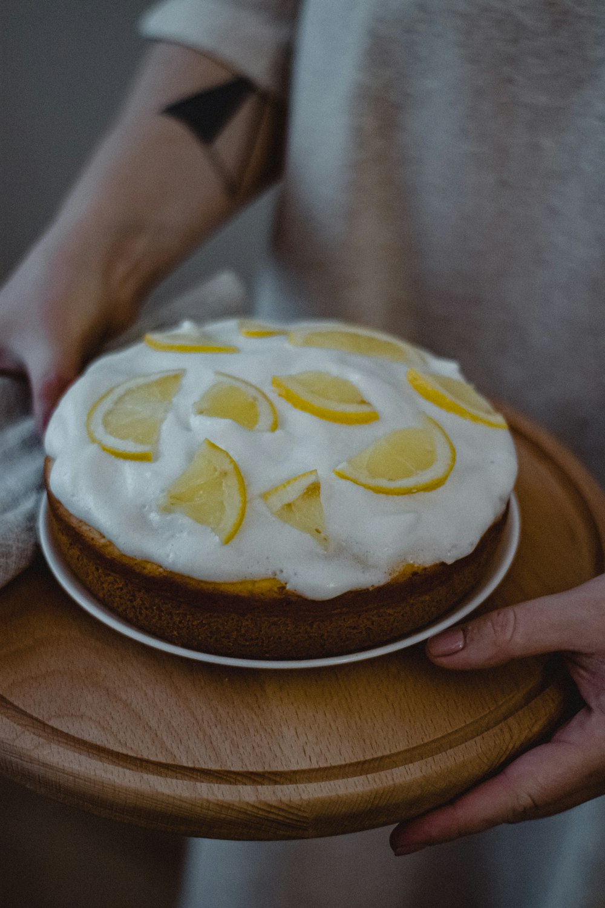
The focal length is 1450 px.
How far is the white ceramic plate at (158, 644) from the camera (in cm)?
61.3
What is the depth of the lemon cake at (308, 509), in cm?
60.1
